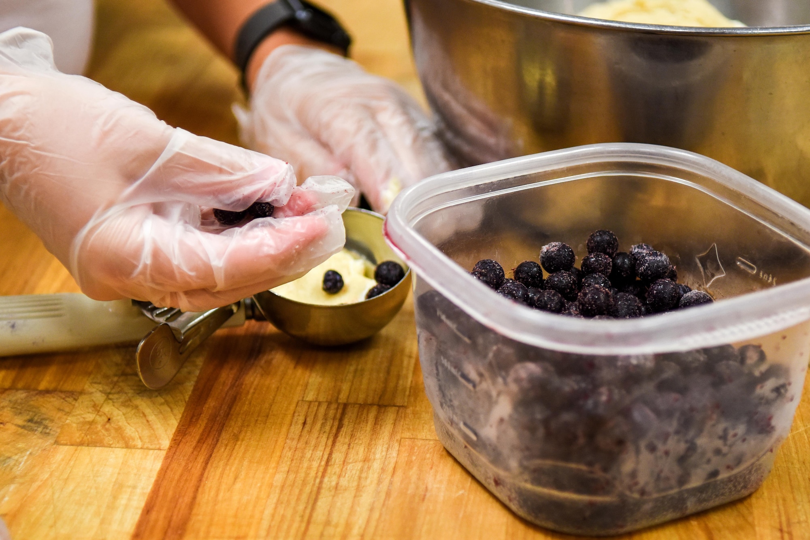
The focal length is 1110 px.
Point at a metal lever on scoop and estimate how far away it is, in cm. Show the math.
Position in the image: (177, 339)
Opposite edges: (137, 366), (240, 302)
Size in the image = sqrt((240 - 137)^2 + (366 - 302)^2) = 121 px
Physical size ≈ 4.8 cm
Depth = focal length * physical size / size in the image = 1110 * 4.8 / 121 = 44.0 cm
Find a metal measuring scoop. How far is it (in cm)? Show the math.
Position in the image: (276, 310)
Opposite edges: (137, 357), (407, 269)
Size in the image = sqrt((407 - 137)^2 + (357 - 269)^2) = 284 px
Physical size ≈ 11.4 cm
Depth = focal length * physical size / size in the image = 1110 * 11.4 / 284 = 44.6 cm
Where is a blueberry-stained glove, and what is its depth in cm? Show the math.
Position in the image: (341, 124)
Opposite edges: (255, 85), (448, 169)
Size in the image = sqrt((448 - 255)^2 + (169 - 85)^2) = 210 px
Physical size ≈ 10.6 cm
Depth = focal length * physical size / size in the image = 1110 * 10.6 / 210 = 56.0 cm
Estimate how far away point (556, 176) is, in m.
0.44
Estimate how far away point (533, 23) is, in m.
0.44
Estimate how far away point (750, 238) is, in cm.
41.7
